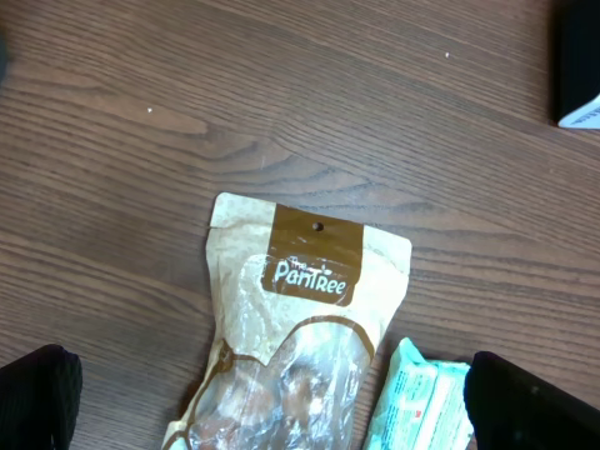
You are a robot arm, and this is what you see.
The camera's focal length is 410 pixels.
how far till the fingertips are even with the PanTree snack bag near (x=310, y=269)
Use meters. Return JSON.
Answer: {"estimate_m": 0.171}
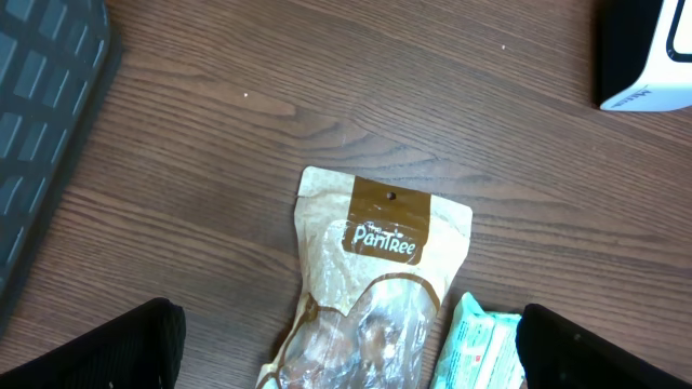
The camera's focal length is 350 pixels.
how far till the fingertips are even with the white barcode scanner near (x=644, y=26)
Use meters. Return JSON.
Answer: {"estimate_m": 0.240}
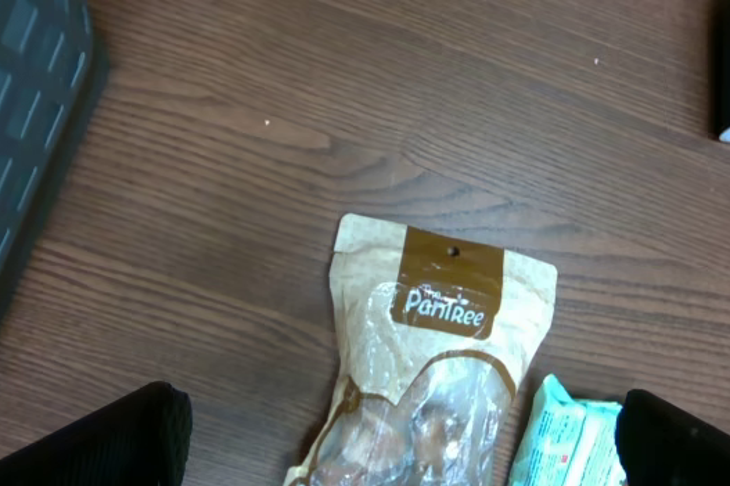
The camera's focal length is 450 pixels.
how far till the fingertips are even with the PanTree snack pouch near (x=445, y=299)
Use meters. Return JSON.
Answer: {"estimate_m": 0.171}
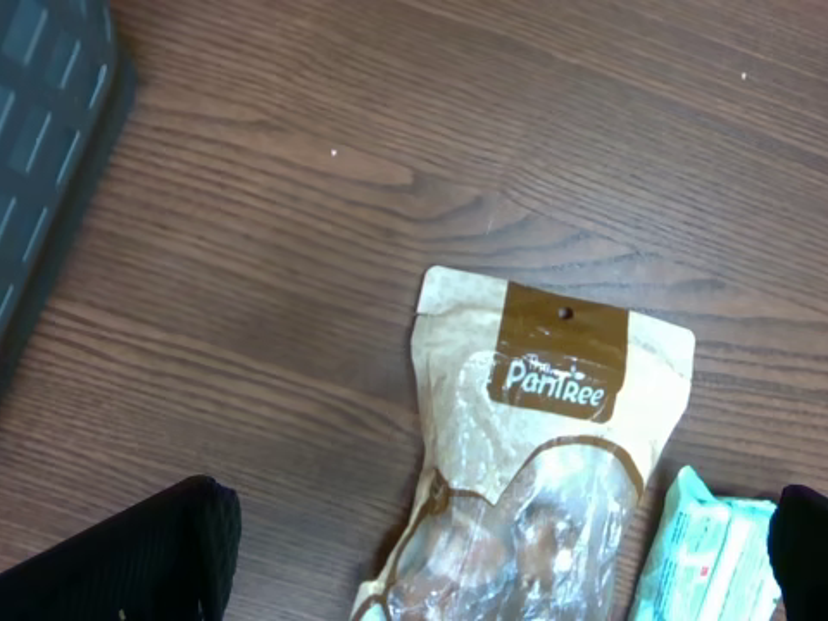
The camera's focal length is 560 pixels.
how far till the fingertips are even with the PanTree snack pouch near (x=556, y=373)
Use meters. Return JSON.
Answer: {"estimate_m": 0.171}
